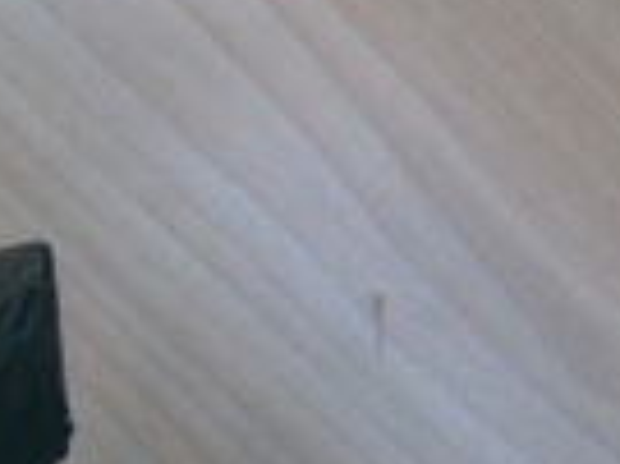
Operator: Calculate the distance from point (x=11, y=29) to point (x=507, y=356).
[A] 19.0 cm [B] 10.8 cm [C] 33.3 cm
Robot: [B]
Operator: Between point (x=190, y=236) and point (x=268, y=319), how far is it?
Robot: 2.0 cm.
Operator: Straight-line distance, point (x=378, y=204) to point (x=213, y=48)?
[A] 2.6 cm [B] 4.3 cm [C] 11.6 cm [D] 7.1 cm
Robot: [B]
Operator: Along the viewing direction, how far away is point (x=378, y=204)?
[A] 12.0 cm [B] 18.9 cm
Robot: [B]
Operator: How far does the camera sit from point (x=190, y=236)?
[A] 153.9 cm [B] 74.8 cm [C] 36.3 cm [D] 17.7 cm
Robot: [D]
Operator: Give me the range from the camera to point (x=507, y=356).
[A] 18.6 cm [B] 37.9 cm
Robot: [A]
